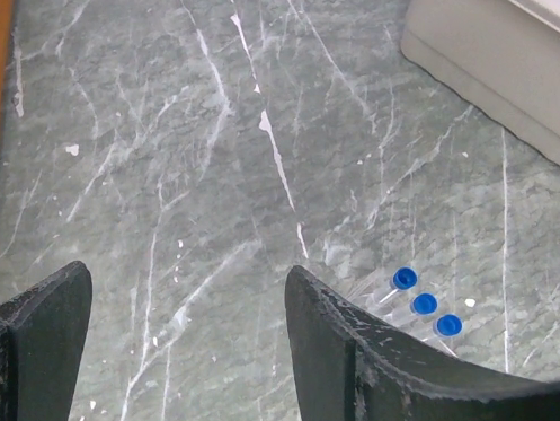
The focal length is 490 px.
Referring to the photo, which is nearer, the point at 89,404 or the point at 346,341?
the point at 346,341

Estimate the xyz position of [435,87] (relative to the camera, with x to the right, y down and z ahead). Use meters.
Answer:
(0.142, -0.114, 0.479)

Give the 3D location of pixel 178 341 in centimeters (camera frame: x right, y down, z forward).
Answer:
(-8.1, 10.4, 37.9)

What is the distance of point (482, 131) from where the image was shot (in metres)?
0.467

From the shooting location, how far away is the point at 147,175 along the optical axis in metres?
0.423

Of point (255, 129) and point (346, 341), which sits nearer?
point (346, 341)

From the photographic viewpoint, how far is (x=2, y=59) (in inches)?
16.82

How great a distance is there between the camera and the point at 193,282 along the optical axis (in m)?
0.396

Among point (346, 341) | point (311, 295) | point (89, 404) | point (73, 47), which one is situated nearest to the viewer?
point (346, 341)

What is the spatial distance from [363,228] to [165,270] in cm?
17.1

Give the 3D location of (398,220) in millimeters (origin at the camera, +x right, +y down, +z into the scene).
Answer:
(98, 9, 430)

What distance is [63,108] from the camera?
1.435 ft

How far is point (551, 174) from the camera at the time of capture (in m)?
0.458

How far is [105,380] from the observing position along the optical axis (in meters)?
0.363

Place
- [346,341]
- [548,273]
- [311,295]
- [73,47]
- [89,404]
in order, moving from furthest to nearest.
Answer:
[73,47], [548,273], [89,404], [311,295], [346,341]

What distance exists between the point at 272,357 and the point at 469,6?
299mm

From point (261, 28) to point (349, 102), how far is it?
0.380ft

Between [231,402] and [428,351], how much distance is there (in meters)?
0.313

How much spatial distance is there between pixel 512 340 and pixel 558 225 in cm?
10.9

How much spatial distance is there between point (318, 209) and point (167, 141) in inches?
5.84

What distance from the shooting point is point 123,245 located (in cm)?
40.0

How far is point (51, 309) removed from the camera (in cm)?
10.3

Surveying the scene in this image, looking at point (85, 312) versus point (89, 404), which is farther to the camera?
point (89, 404)
